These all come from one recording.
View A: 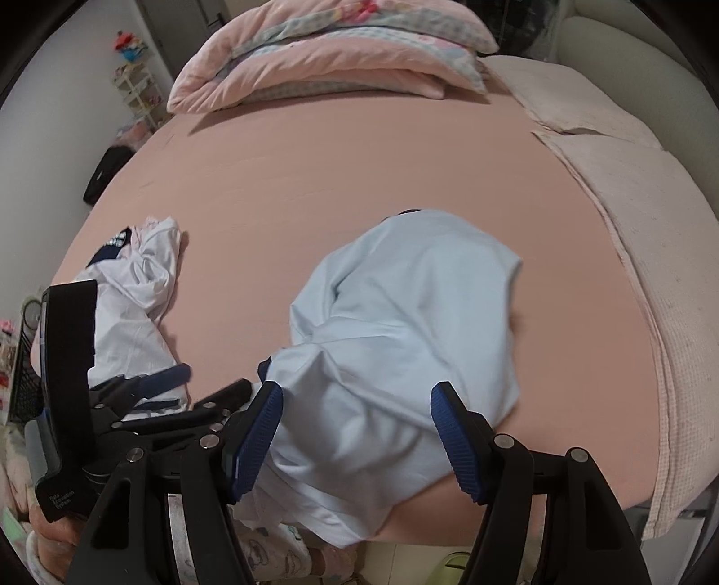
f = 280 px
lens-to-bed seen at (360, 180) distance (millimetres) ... 381
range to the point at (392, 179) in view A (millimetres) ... 372
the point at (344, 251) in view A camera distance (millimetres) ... 274
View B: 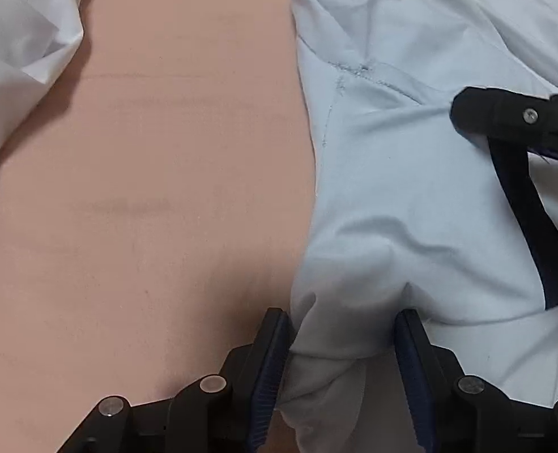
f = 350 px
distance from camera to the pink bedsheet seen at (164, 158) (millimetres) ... 136
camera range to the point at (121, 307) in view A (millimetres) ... 283
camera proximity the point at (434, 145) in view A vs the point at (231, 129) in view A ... point at (434, 145) in view A
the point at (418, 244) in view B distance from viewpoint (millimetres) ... 117
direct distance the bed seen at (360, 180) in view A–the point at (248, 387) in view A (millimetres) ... 327
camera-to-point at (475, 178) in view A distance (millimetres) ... 353
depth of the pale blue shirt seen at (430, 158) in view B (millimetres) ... 127
